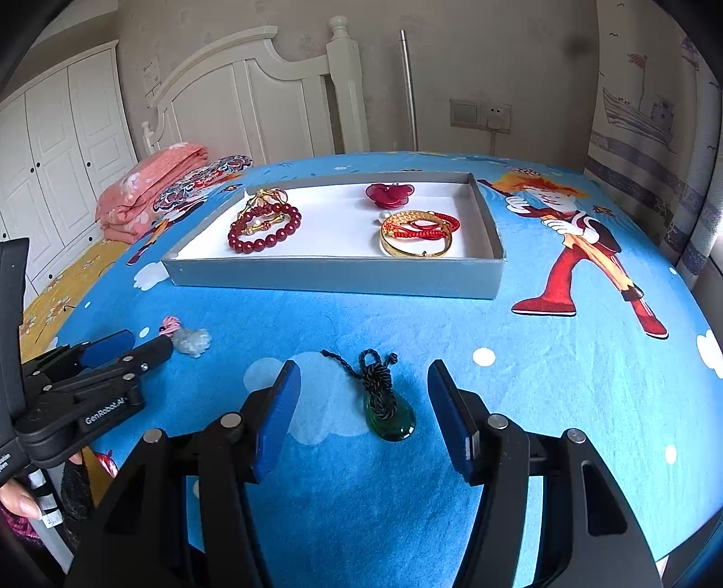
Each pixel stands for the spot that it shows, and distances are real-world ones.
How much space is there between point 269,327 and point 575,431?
0.17m

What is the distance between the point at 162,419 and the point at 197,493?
0.189 feet

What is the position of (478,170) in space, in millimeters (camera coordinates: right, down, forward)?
(176, -197, 369)

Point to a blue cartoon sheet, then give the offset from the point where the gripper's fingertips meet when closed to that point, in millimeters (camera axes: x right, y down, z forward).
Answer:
(565, 317), offset (133, -25, 20)

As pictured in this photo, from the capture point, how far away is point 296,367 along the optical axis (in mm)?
119

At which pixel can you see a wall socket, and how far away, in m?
(481, 116), 0.596 m

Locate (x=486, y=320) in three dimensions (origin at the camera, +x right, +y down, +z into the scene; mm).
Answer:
(75, 13, 159)

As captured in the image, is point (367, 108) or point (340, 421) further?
point (367, 108)

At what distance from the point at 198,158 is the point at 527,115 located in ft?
4.28

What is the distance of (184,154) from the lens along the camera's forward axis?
932 millimetres

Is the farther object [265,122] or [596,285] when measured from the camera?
[265,122]

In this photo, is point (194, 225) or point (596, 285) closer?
point (596, 285)

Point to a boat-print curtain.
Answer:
(646, 131)

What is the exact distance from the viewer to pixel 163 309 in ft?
0.69

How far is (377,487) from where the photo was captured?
0.324 ft

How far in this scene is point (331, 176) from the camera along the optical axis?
30.0cm

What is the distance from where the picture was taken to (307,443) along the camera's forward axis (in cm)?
11.8

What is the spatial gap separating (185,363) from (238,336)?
45 mm

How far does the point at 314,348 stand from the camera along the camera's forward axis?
161mm

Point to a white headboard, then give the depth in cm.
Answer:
[253, 95], 76.9 cm

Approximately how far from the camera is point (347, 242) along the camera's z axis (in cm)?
23.8
